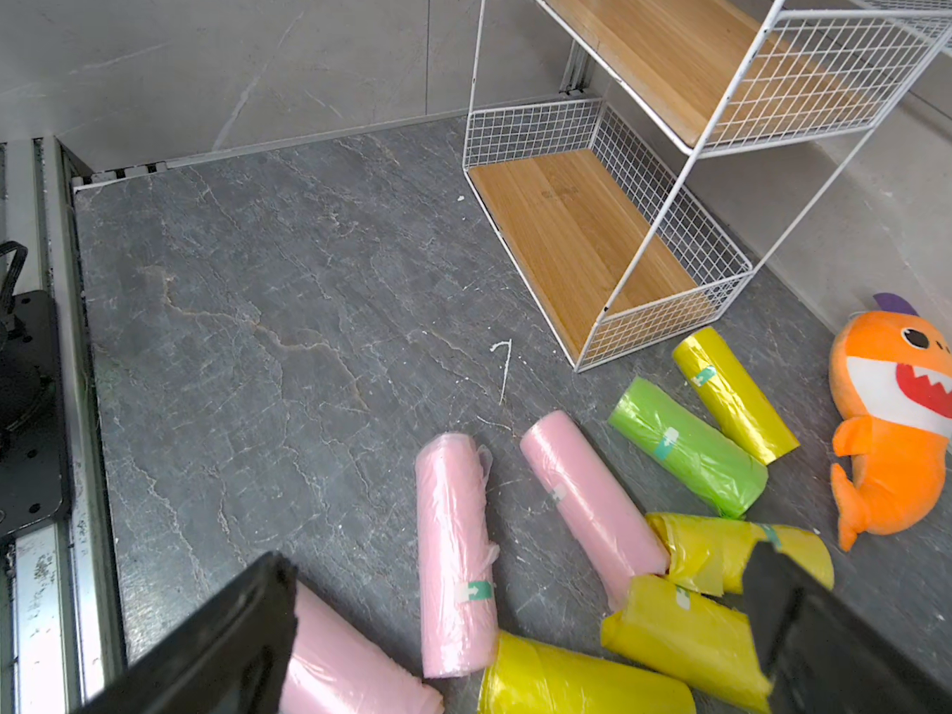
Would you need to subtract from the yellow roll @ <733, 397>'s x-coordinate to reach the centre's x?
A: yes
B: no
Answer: A
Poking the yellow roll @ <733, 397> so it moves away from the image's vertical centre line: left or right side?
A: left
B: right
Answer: A
